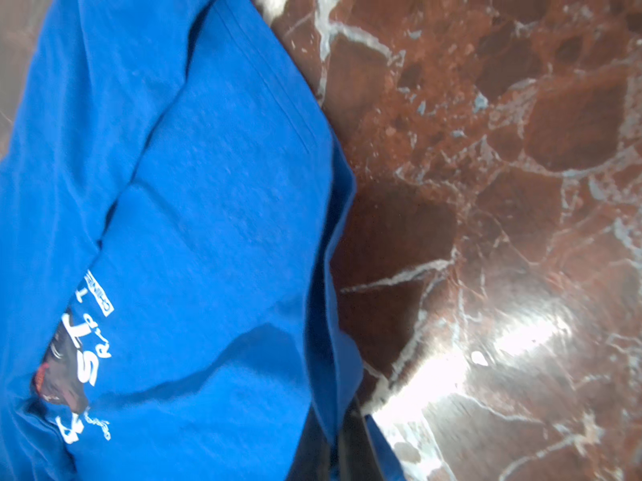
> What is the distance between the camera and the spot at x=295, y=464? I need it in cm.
About 6.2 centimeters from the camera.
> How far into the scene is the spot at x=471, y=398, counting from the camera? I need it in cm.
About 13.1 centimeters.
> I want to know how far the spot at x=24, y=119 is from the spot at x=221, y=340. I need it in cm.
~21.5 centimeters
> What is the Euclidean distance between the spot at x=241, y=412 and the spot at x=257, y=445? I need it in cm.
Estimated: 2.5 centimeters.
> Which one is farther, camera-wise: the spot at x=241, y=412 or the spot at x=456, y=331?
The farther one is the spot at x=241, y=412.
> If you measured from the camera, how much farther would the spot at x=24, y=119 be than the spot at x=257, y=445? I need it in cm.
by 3.5 centimeters
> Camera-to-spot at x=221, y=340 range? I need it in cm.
Close to 18.1 centimeters.
